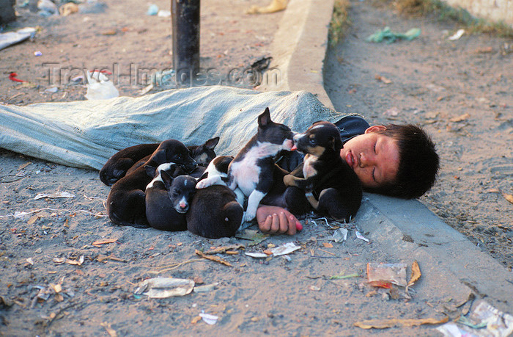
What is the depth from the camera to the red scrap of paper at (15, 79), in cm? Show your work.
Opposite edges: (11, 72), (22, 82)
Real span parallel to the image plane ~ 20.7 cm
Span in the image = sqrt((22 - 11)**2 + (82 - 72)**2) = 15 px
Focal length ~ 450 px
Depth = focal length * real span / span in the image = 450 * 20.7 / 15 = 621.0 cm
